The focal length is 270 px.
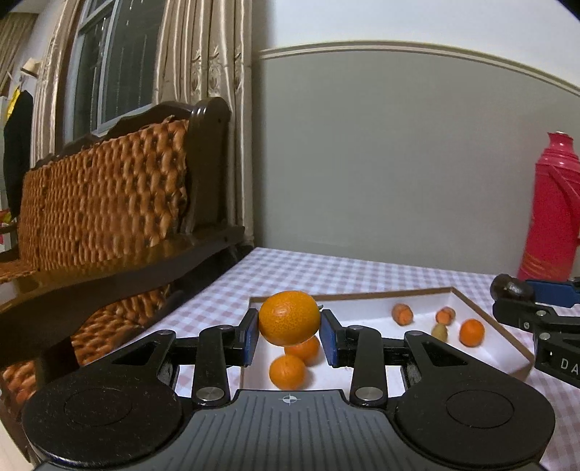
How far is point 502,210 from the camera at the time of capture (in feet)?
1.70

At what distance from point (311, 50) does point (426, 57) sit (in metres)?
0.30

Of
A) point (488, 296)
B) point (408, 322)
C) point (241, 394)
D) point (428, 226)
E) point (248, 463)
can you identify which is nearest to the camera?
point (248, 463)

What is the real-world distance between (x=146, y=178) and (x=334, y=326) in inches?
25.78

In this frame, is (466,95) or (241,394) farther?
(466,95)

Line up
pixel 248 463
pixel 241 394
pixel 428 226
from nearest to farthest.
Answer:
pixel 248 463 → pixel 241 394 → pixel 428 226

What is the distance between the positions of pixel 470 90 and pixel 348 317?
609 millimetres

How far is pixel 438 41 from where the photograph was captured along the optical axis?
18.19 inches

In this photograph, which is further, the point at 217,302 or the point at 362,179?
the point at 362,179

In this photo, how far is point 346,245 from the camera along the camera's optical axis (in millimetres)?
695

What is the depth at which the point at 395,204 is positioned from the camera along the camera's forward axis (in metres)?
0.62

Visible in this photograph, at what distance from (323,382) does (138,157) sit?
0.68 metres

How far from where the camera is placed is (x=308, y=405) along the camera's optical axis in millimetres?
58

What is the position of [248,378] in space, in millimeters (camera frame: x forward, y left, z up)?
(247, 42, -129)

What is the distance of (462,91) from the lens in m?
0.47

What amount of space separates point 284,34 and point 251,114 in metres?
0.28

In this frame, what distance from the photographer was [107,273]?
12.80 inches

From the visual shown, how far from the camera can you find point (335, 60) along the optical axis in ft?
1.84

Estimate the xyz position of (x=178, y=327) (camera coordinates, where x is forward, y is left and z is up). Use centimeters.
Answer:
(36.5, 16.5, -11.5)

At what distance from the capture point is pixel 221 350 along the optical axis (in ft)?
0.28

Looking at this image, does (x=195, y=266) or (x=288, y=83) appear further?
(x=288, y=83)

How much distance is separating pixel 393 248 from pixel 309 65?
0.53m

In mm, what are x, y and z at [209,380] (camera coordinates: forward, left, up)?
(67, 23, -37)
